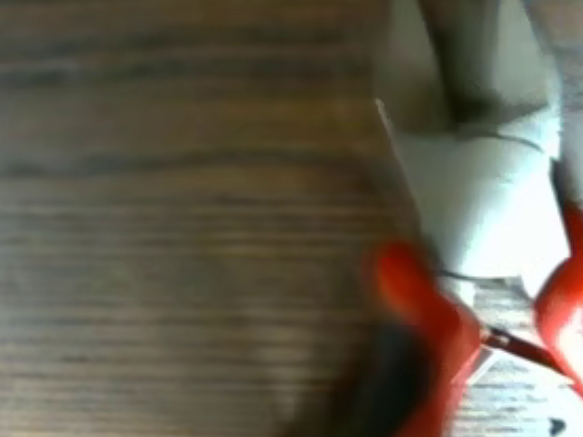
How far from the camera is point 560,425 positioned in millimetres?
87

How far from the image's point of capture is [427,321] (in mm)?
78

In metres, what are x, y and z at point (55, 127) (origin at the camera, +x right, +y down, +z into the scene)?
(-0.025, -0.010, 0.075)

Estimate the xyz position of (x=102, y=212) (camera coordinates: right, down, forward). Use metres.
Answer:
(-0.021, -0.001, 0.080)

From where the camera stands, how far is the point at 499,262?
73mm

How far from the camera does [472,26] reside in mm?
64

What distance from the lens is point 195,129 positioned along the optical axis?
73 mm

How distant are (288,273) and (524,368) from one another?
0.032 meters

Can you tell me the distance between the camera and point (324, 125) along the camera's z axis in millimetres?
71

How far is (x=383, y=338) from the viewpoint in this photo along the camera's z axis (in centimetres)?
8.3

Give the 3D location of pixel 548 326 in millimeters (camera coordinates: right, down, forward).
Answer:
(30, 13, 77)

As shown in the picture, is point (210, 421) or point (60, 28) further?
point (210, 421)

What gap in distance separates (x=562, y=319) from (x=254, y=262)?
36 millimetres

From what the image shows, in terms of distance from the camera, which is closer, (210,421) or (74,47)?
(74,47)

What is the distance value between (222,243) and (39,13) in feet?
0.099

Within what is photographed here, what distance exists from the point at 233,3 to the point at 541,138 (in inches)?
1.31

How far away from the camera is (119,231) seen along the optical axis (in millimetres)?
81

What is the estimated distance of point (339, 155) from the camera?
0.073m

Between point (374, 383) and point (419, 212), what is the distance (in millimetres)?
25

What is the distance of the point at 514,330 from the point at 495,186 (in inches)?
0.84
